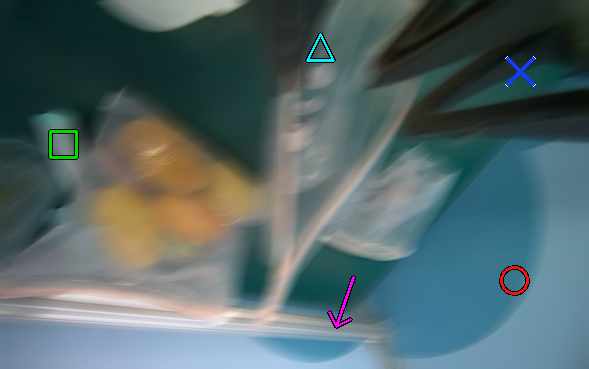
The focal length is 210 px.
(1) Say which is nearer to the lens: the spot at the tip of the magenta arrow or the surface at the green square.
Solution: The surface at the green square
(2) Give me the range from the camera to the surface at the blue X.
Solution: 3.5in
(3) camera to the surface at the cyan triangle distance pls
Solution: 10.0in
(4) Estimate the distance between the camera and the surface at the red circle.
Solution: 16.1in
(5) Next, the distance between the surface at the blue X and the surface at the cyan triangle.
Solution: 8.4in
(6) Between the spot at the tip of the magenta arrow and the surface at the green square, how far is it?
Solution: 21.5in
